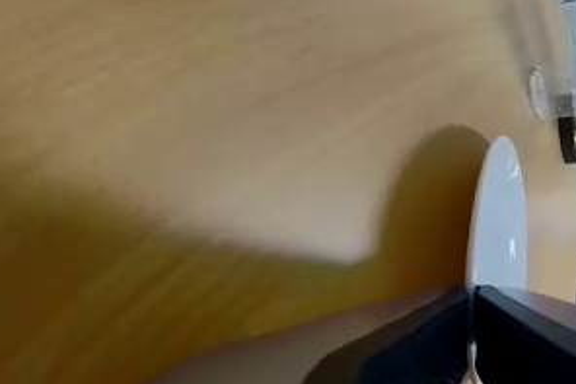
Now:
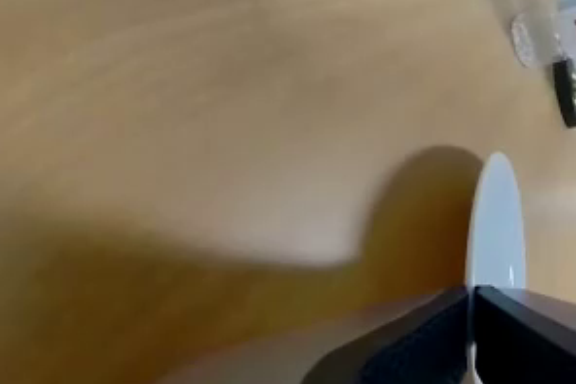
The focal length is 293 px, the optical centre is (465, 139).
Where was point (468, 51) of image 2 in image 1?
[498, 120]
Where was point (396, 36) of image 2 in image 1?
[448, 128]
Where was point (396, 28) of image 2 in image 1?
[448, 119]
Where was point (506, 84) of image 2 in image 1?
[524, 141]
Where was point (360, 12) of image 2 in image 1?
[422, 113]
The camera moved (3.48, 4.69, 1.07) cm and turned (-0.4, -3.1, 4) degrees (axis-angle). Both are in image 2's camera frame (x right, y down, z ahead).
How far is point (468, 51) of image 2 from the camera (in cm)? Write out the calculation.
In image 1: (498, 120)
Lens distortion: small
With the camera's turn undone = (498, 120) rotated by (0.4, 3.1, -4) degrees = (513, 115)
Shift in y = 115 - 51 = 64 px
Pixels from centre = 115 - 139 = -24 px
Depth = (focal length × move down - pixels from centre × move ahead) / shift = (293 × 4.69 - (-24) × 1.07) / 64 = (1374.17 - (-25.68)) / 64 = 1399.85 / 64 = 21.9 cm
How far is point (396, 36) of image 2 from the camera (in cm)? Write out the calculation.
In image 1: (448, 128)
Lens distortion: small
With the camera's turn undone = (448, 128) rotated by (0.4, 3.1, -4) degrees = (463, 127)
Shift in y = 127 - 36 = 91 px
Pixels from centre = 127 - 139 = -12 px
Depth = (focal length × move down - pixels from centre × move ahead) / shift = (293 × 4.69 - (-12) × 1.07) / 91 = (1374.17 - (-12.84)) / 91 = 1387.01 / 91 = 15.2 cm
